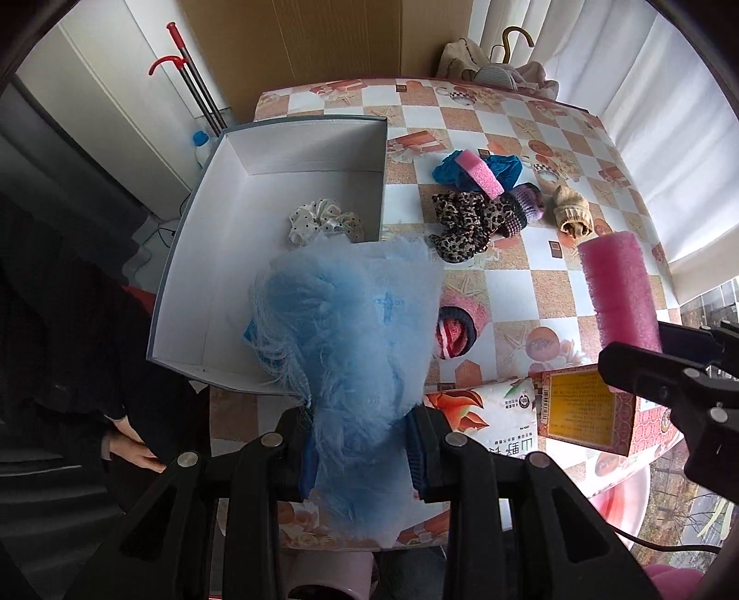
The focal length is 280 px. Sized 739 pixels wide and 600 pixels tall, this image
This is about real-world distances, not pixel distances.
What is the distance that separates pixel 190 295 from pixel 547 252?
0.437 metres

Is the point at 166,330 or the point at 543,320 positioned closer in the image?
the point at 166,330

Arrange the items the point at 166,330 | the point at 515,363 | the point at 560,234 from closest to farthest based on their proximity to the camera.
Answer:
the point at 166,330, the point at 515,363, the point at 560,234

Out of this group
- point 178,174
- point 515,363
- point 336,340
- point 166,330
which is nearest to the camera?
point 336,340

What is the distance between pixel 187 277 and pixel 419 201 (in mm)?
288

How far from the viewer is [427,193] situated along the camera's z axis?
0.339 metres

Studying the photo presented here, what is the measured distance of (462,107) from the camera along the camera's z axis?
38.0 centimetres

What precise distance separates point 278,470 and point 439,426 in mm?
52

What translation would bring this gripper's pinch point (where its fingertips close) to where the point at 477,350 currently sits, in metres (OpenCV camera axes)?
(0.125, 0.004, 0.159)

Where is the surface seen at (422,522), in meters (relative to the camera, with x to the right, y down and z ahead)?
(0.064, 0.220, 0.238)

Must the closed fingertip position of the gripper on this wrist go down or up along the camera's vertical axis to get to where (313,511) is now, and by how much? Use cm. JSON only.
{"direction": "down", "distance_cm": 17.6}

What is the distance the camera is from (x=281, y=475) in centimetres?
6.7

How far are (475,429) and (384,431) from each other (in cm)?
16.1

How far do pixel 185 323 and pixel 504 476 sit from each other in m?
0.305

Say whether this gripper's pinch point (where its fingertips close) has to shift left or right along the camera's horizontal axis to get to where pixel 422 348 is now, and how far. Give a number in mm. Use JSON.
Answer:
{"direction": "right", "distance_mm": 19}

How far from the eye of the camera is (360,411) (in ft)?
0.266

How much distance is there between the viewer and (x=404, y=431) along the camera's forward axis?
0.090m

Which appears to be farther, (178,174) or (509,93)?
(178,174)

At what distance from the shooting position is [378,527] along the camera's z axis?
3.61 inches

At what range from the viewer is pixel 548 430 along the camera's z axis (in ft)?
0.795

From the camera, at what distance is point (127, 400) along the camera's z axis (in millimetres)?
355

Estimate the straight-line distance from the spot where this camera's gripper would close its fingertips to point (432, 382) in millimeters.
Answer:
175

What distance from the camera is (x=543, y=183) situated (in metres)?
0.340

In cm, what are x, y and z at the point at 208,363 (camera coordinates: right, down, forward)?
(-18.1, 5.7, 29.6)

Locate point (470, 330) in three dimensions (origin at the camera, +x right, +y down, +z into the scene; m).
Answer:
(0.102, 0.015, 0.254)

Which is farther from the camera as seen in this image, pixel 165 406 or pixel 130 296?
pixel 130 296
